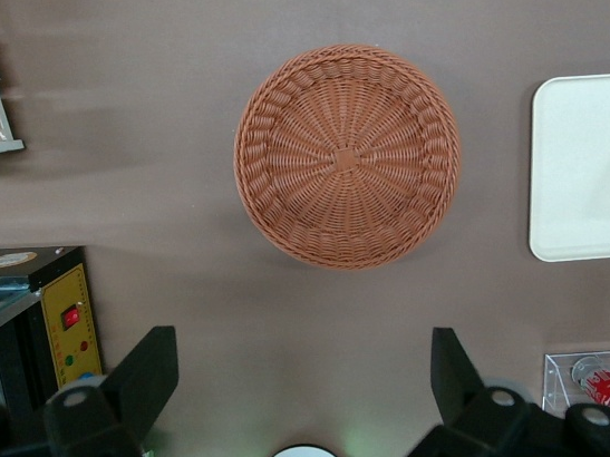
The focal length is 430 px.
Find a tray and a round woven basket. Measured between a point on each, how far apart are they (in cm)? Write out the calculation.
Tray: at (588, 117), depth ~ 60.2 cm
Round woven basket: at (348, 149), depth ~ 59.6 cm
Difference in the image plane ~ 33.9 cm
Depth difference = 60.2 - 59.6 = 0.6 cm
Straight-line distance = sqrt(difference in the image plane**2 + depth difference**2) = sqrt(33.9**2 + 0.6**2) = 33.9 cm
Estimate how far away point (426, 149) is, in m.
0.592
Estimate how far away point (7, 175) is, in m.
0.616
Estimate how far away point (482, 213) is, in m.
0.633
